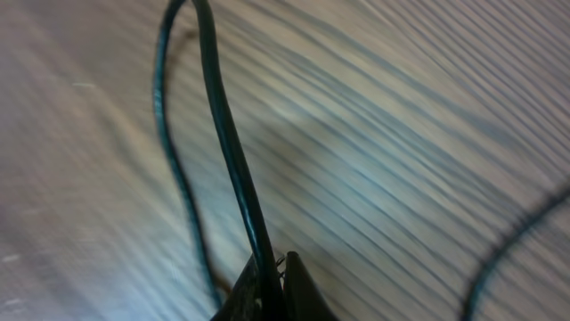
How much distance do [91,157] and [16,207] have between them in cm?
4.2

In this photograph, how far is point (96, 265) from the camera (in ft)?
0.44

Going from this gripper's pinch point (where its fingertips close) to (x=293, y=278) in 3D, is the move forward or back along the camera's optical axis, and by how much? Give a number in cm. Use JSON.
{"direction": "back", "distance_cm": 2.3}

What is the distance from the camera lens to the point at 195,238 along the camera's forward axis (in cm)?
13.3

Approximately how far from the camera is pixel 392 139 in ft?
0.44

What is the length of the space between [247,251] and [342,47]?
0.10m

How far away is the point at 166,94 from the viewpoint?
5.43 inches

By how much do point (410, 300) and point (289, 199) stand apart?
0.07 meters

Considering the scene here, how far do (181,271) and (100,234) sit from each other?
0.138 feet

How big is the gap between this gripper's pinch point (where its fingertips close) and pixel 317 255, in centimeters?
4.1

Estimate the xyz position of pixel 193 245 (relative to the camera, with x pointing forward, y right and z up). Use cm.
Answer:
(13.2, -4.1, -4.0)

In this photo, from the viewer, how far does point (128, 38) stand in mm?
140

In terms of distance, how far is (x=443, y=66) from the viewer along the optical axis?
0.446 ft

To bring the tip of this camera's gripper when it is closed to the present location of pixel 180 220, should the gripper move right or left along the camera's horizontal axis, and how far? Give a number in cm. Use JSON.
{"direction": "left", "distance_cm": 4.7}

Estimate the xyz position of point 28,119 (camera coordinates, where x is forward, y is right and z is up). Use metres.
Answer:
(0.139, -0.123, 0.019)

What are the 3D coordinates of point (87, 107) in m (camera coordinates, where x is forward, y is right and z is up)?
(0.138, -0.094, 0.025)

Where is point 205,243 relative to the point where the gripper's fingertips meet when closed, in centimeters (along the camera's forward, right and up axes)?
(3.8, -3.5, -0.4)

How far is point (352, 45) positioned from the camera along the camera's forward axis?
0.14m

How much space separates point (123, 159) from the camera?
5.36 inches

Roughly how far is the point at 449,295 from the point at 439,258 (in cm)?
1.7

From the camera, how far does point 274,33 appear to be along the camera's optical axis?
13.9 centimetres
